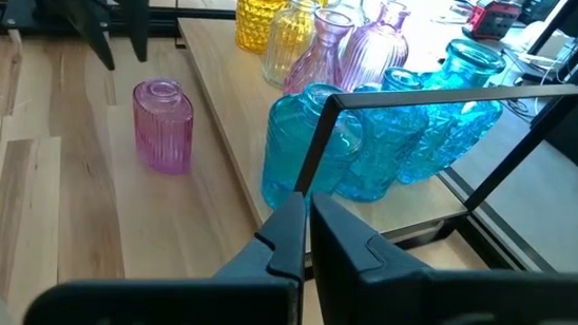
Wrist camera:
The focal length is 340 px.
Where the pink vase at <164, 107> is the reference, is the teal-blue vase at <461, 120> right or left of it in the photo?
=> Right
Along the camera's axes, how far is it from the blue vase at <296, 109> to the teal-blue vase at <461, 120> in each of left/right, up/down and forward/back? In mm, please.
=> Right: 131 millimeters, then down: 5 millimeters, then forward: 35 millimeters
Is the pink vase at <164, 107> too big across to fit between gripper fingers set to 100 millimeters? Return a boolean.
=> False
